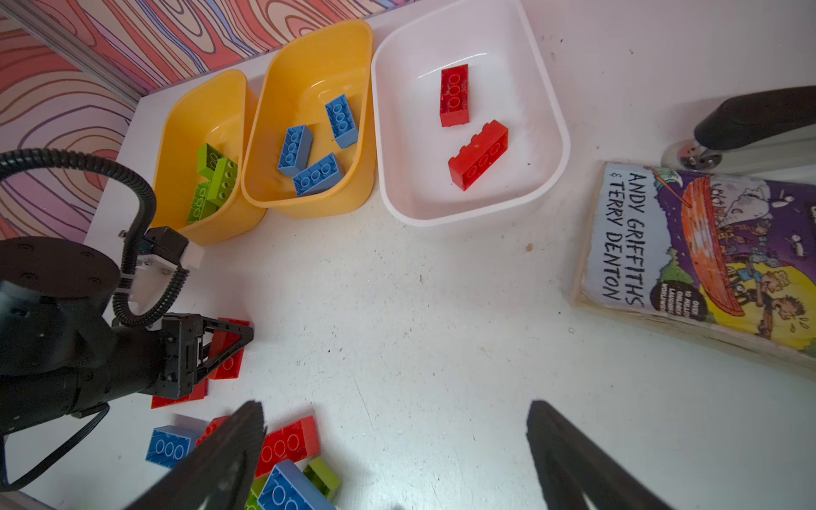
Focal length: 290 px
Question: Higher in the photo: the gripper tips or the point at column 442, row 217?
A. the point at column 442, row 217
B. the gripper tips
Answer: A. the point at column 442, row 217

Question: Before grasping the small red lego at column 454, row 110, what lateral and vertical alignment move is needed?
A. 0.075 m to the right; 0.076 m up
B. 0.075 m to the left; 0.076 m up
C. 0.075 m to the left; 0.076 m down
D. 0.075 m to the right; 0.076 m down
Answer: A. 0.075 m to the right; 0.076 m up

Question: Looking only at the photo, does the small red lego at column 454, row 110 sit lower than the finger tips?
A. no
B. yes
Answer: A. no

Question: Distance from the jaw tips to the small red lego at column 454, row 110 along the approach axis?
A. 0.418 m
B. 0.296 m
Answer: B. 0.296 m

